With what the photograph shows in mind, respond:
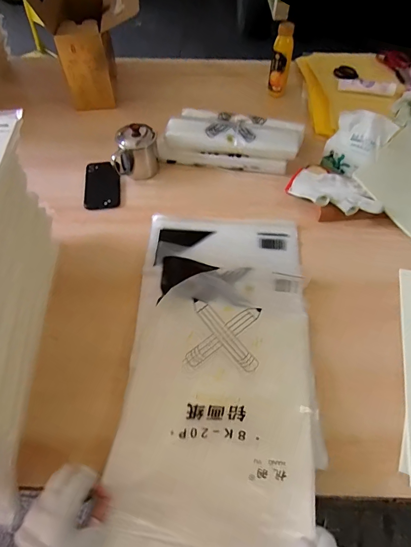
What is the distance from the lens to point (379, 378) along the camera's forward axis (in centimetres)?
58.5

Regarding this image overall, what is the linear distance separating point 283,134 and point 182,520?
27.83 inches

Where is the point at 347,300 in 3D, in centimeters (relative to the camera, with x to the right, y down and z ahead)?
(26.3, 5.0, 67.1)

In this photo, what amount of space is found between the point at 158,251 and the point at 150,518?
42.4 centimetres

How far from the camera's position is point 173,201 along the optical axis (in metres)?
0.819

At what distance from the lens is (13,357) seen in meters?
0.477

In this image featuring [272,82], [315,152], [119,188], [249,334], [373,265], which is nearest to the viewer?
[249,334]

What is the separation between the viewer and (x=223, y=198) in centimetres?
82.6

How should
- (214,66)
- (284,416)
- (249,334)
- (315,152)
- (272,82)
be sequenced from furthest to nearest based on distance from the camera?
(214,66) > (272,82) > (315,152) > (249,334) > (284,416)

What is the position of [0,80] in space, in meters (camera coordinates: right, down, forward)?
(-0.595, -0.562, 1.050)

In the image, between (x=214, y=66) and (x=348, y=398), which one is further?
(x=214, y=66)

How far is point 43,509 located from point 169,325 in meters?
0.277

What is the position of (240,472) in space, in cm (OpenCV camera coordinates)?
(4.2, 23.6, 42.9)

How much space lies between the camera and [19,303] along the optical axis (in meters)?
0.520

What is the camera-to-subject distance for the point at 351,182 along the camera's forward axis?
757 mm

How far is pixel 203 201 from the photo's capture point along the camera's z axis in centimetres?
82.7

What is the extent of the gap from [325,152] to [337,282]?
0.317 metres

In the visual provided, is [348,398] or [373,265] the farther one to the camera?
[373,265]

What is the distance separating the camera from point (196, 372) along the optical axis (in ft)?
1.764

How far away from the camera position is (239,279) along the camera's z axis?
25.79 inches

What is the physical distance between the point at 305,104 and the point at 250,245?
545mm

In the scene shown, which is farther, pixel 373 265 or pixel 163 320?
pixel 373 265

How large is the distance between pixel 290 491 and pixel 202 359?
0.675 ft
